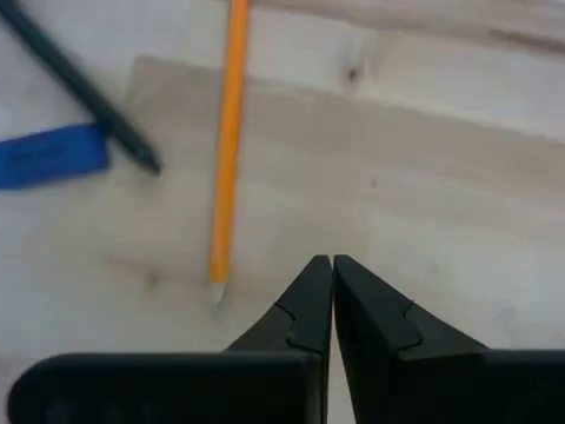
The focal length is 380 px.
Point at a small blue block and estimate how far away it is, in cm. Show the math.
Pixel: (61, 153)
Endpoints: (39, 134), (50, 181)
Size in pixels = sqrt((50 - 39)^2 + (181 - 134)^2) = 48 px
Real size: about 2.0 cm
Distance from the camera = focal length * real size / size in pixels = 380 * 2.0 / 48 = 15.8 cm
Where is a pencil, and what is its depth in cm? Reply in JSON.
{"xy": [224, 225], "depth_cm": 16.1}
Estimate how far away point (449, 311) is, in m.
0.160
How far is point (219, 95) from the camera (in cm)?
16.5
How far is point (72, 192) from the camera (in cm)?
16.2
